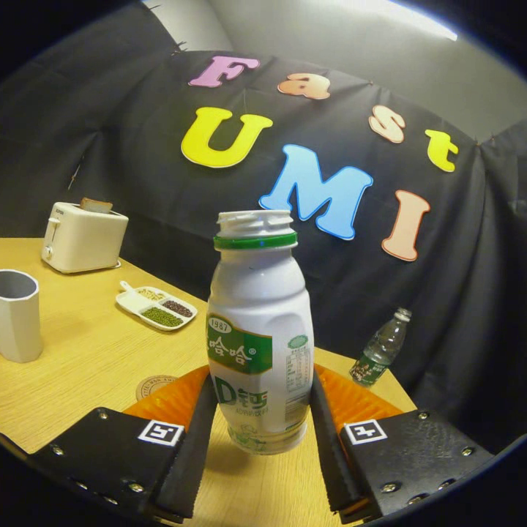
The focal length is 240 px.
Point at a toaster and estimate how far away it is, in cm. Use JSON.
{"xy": [83, 240], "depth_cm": 56.5}
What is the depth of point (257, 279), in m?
0.100
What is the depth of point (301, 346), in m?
0.110
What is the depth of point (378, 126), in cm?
73.4
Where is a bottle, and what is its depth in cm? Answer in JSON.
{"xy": [258, 320], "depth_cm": 9.9}
